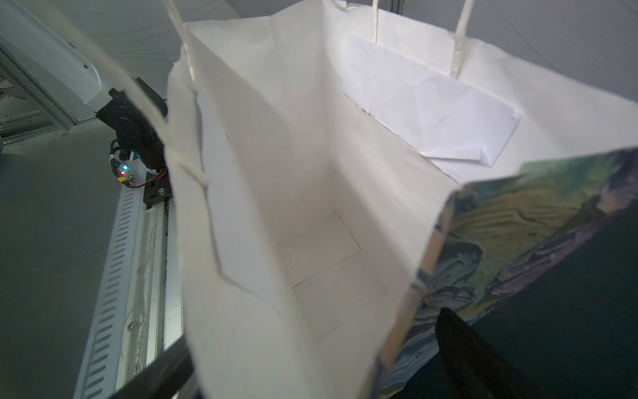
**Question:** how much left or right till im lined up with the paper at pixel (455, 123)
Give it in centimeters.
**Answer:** Probably 7.2 cm to the right.

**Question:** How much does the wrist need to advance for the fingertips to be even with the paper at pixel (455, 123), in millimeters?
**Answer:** 69 mm in the pointing direction.

